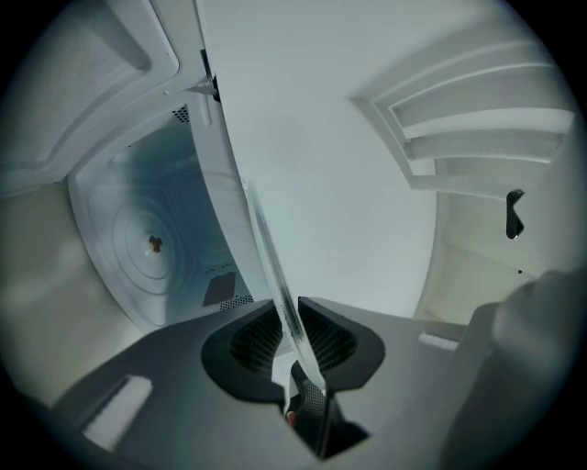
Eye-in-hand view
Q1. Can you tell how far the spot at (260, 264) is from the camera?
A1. 15 centimetres

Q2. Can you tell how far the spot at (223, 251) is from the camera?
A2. 37 centimetres

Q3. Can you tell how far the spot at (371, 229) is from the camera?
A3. 66 centimetres

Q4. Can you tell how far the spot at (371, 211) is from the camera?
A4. 64 centimetres

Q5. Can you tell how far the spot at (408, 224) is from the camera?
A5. 79 centimetres

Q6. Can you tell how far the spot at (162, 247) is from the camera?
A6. 23 centimetres

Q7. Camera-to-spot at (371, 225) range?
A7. 66 centimetres

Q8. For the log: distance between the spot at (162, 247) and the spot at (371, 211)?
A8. 80 centimetres

